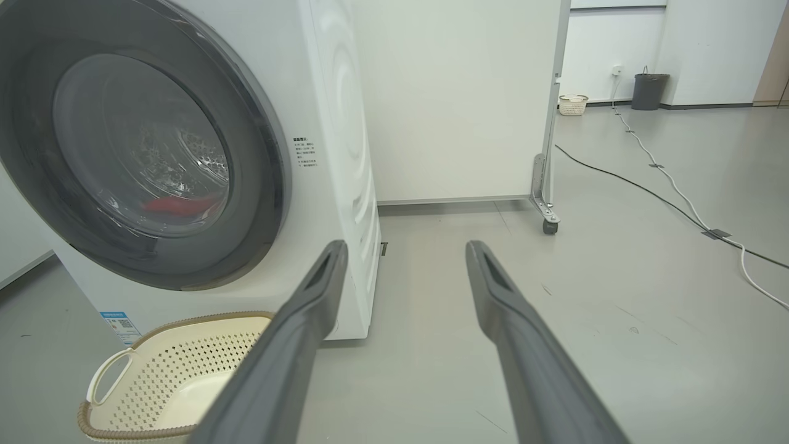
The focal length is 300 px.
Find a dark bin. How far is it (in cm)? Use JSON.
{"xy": [650, 91], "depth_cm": 256.3}
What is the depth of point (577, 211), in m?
1.206
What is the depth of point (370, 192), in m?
0.823
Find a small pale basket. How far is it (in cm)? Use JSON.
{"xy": [574, 105], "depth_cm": 275.5}
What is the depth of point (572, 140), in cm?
207.4
